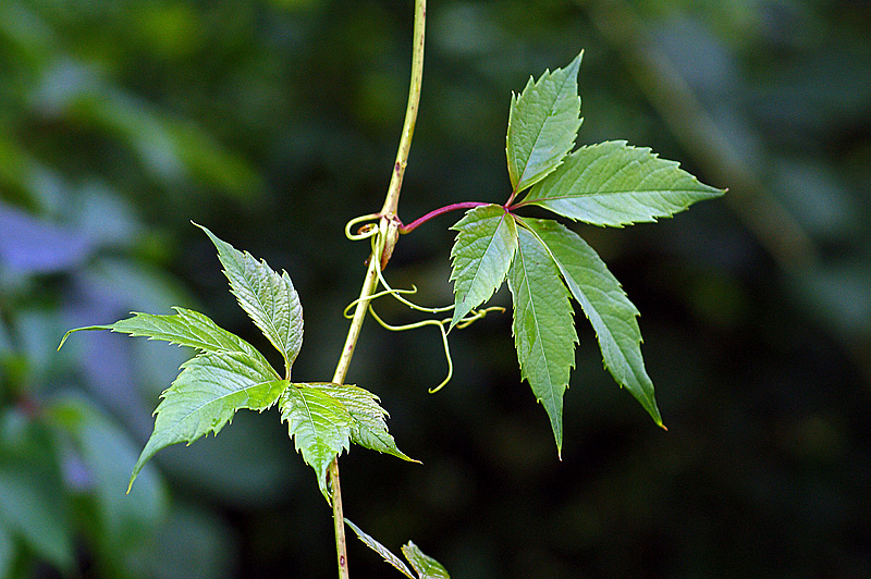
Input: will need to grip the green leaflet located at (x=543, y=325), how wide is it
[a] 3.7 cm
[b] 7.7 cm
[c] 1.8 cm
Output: [c] 1.8 cm
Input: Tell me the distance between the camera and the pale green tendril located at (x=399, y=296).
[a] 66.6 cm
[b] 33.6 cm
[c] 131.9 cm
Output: [b] 33.6 cm
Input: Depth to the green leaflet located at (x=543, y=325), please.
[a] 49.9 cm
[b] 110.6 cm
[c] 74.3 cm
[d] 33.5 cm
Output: [d] 33.5 cm
